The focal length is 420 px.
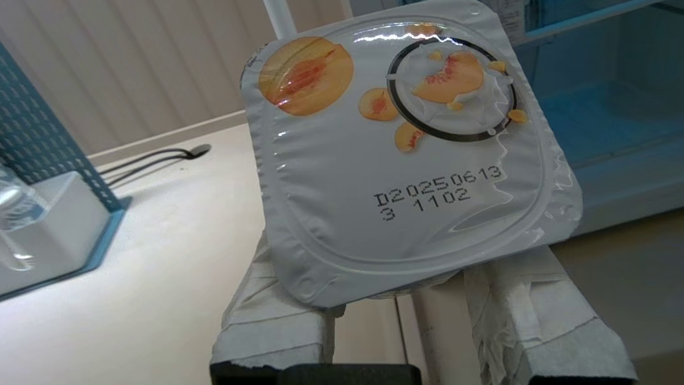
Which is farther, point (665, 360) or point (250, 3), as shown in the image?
point (250, 3)

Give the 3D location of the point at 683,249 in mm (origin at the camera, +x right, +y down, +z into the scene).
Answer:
(334, 56, 390)

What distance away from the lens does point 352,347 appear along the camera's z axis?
413mm

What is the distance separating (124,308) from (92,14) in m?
0.594

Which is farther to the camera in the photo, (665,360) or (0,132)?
(0,132)

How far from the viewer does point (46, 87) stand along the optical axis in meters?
0.894

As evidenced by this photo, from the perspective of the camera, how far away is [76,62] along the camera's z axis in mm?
873

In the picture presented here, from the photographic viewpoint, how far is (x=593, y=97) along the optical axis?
21.02 inches

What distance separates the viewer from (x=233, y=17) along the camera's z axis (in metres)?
0.835

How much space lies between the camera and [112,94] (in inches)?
36.02

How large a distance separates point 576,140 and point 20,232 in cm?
75.7

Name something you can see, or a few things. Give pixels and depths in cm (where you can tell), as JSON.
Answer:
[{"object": "cup", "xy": [396, 167]}, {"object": "mini fridge", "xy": [641, 130], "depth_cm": 45.8}]

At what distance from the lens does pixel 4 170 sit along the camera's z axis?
666 mm

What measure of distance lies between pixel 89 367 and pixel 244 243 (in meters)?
0.229

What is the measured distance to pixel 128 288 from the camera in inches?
23.46

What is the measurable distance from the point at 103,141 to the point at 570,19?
38.08 inches

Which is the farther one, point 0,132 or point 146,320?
point 0,132

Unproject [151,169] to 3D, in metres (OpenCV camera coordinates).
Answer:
(-0.403, -0.050, 0.897)
